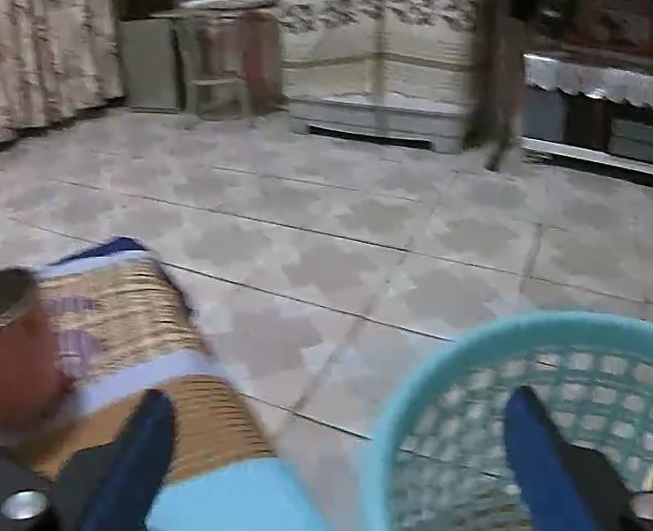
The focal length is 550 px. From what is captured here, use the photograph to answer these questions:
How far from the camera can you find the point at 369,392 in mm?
963

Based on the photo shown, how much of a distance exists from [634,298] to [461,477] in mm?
1054

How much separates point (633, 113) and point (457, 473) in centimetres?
179.5

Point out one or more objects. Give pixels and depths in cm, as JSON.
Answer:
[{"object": "patterned mat", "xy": [195, 394], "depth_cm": 29.4}, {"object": "tiled floor", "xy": [382, 235], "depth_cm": 145.9}, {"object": "teal basket", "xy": [559, 333], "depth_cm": 30.7}]

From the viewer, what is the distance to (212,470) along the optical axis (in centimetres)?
24.8

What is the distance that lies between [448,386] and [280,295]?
0.962 m

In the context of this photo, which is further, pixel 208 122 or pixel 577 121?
pixel 208 122

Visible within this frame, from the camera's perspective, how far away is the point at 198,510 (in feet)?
0.748

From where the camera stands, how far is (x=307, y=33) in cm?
198.9

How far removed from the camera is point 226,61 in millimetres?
2468

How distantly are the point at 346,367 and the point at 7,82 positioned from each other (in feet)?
7.445

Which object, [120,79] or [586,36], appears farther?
[120,79]

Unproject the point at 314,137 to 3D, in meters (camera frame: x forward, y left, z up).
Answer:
(2.197, 0.048, 0.520)

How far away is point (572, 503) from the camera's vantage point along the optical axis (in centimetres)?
8.1

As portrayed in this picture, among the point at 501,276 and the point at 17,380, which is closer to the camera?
the point at 17,380

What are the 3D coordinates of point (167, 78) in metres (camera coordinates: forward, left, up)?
(2.596, 0.810, 0.948)

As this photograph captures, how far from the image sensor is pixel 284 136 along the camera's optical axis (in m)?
2.210

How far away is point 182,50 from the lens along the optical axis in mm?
2500
